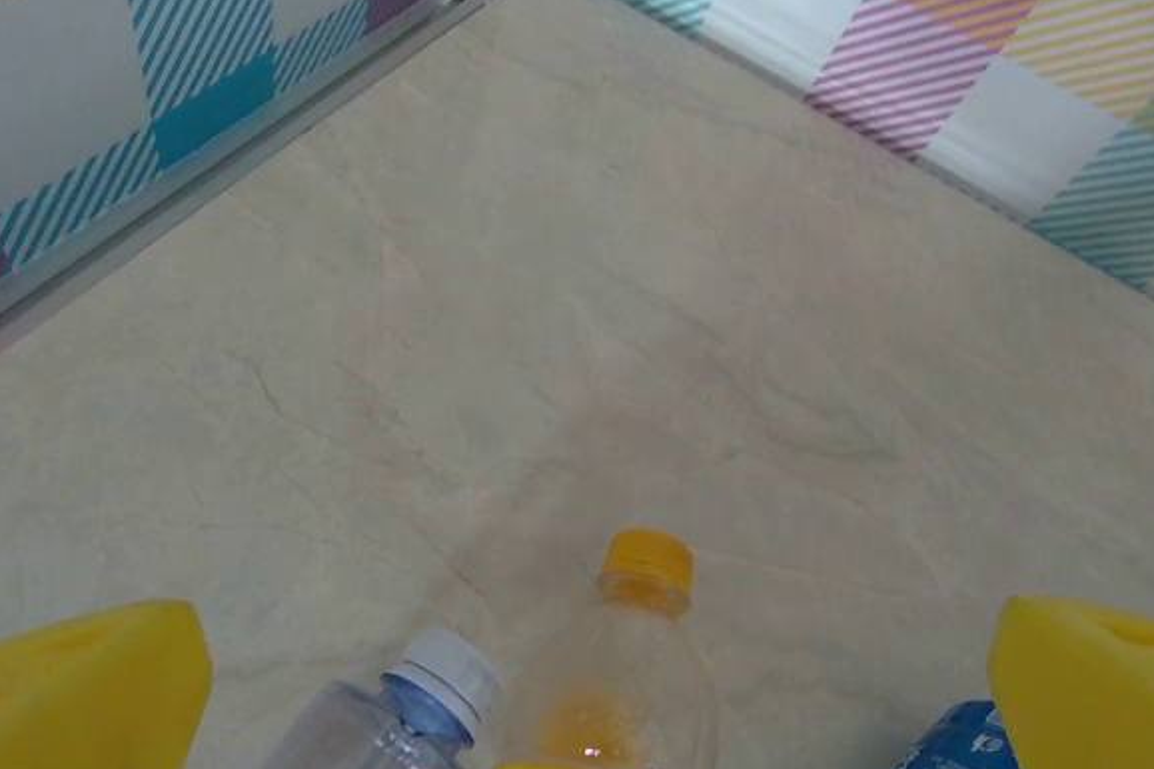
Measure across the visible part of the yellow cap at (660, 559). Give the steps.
Real size ≈ 2.9 cm
Edge pixels: (611, 545), (694, 569)
Apparent size = √((694 − 611)² + (569 − 545)²) = 86 px
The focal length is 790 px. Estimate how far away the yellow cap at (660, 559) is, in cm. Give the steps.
Distance from the camera = focal length × real size / apparent size = 790 × 2.9 / 86 = 26.6 cm
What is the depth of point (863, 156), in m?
0.508
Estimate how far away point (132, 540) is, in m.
0.257
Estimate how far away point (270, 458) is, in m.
0.286
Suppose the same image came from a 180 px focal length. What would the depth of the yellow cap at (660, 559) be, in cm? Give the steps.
Distance from the camera = focal length × real size / apparent size = 180 × 2.9 / 86 = 6.1 cm
